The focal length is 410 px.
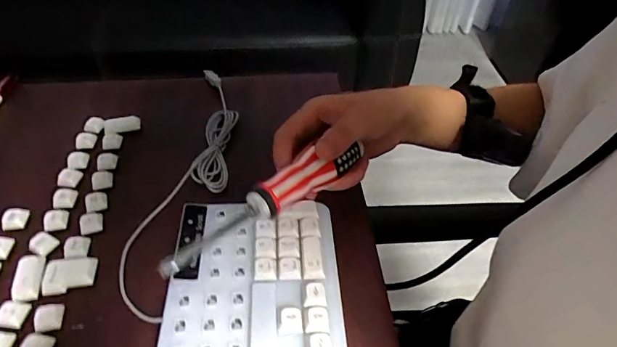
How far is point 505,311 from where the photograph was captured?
256mm

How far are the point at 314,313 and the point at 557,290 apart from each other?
0.150 meters

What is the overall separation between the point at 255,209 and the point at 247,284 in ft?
0.244

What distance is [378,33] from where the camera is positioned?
1.195 m

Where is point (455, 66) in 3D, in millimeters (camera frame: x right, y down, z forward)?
(796, -580, 2212)

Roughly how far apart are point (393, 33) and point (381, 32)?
5.4cm

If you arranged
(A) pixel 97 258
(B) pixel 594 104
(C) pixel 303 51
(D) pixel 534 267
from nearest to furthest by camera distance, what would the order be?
1. (D) pixel 534 267
2. (B) pixel 594 104
3. (A) pixel 97 258
4. (C) pixel 303 51

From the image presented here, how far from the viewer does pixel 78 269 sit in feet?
1.046

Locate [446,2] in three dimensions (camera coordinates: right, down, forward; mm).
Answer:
(659, -820, 1958)

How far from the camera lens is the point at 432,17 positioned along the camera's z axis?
1.963 m

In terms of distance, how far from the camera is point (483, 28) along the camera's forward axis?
6.735ft

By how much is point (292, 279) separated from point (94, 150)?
0.252 meters

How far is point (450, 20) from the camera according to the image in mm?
1994

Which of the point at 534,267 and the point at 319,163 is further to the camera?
the point at 319,163

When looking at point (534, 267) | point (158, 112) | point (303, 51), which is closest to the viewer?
point (534, 267)

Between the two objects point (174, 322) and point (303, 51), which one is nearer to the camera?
point (174, 322)

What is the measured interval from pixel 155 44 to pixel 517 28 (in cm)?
150.8

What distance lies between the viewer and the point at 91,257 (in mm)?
329

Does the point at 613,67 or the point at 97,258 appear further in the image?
the point at 97,258

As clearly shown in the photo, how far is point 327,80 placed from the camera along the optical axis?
1177 mm

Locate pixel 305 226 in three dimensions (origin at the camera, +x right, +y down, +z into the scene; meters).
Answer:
(-0.003, 0.043, 0.337)

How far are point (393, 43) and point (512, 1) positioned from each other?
829mm

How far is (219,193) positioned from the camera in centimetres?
38.1
